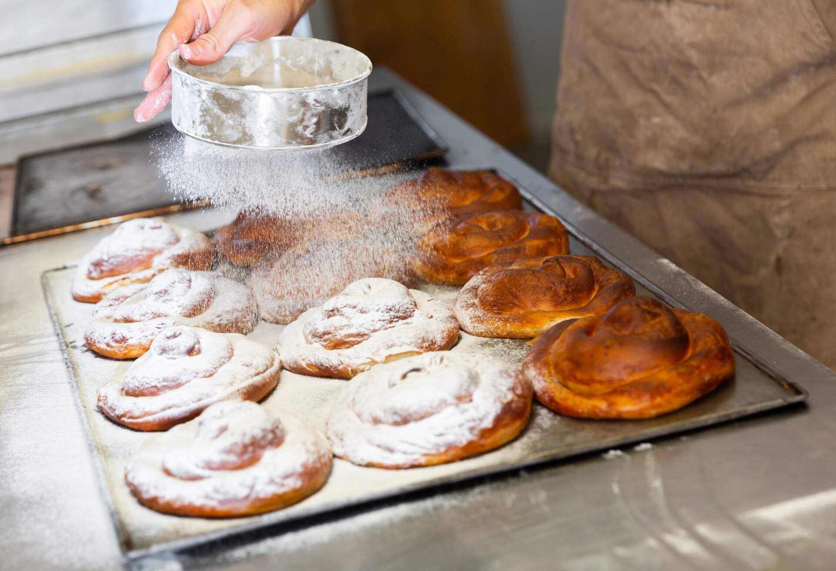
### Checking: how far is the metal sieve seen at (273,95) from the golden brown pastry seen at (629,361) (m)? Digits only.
0.296

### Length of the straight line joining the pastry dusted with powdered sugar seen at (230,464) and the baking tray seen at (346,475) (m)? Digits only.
0.074

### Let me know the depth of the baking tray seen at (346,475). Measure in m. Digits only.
0.759

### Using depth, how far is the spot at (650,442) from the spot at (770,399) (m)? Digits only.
0.090

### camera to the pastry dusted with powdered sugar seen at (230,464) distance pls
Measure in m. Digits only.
0.735

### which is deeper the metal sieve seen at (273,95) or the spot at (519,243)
spot at (519,243)

